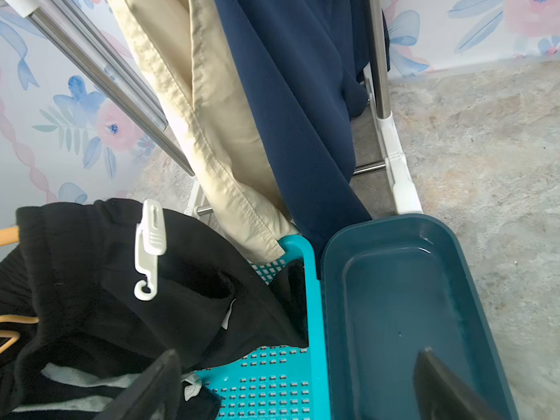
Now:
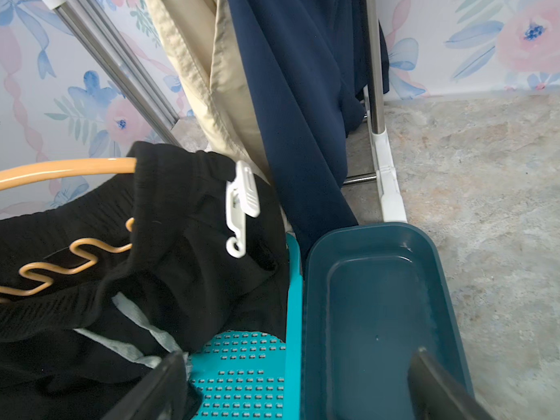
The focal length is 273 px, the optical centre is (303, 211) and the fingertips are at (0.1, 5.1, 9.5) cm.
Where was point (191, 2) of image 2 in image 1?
[166, 10]
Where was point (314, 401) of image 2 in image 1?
[341, 404]
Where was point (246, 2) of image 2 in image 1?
[236, 2]
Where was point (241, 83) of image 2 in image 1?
[226, 95]
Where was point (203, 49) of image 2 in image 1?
[183, 61]
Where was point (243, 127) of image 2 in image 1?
[233, 138]
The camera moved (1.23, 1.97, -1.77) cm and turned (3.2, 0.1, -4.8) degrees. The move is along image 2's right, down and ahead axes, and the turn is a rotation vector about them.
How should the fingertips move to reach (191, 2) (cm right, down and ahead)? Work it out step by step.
Same point in image 1: (166, 10)
Lens distortion: small, but non-square pixels can throw off triangulation
Depth ≈ 18.8 cm
Right of the camera ≈ -7.7 cm
Down from the camera ≈ -13.5 cm
From the fingertips = (right, down, depth) − fingertips = (-7.7, -13.5, 18.8) − (0.1, 5.1, 9.5) = (-7.8, -18.6, 9.3) cm
Would the fingertips close on that exact spot? no
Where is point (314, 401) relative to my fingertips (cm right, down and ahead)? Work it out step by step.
Same point in image 1: (341, 404)
Lens distortion: small
Corrected for the turn = (341, 404) rotated by (-3.2, -0.1, 4.8) degrees = (325, 430)
Shift in y = 430 − 401 = 29 px
Pixels from centre = 430 − 211 = 219 px
Depth = (focal length × move down − pixels from centre × move ahead) / shift = (273 × 1.97 − 219 × (-1.77)) / 29 = (537.81 − (-387.63)) / 29 = 925.44 / 29 = 31.9 cm
Right of the camera ≈ 1.3 cm
Down from the camera ≈ 20.9 cm
From the fingertips = (right, down, depth) − fingertips = (1.3, 20.9, 31.9) − (0.1, 5.1, 9.5) = (1.2, 15.8, 22.4) cm
Would the fingertips close on that exact spot? no
